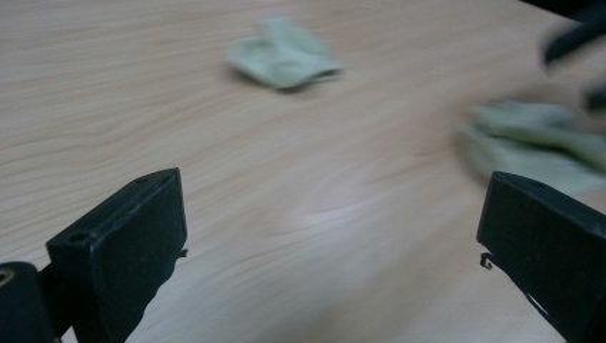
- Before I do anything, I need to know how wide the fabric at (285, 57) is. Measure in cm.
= 7.2
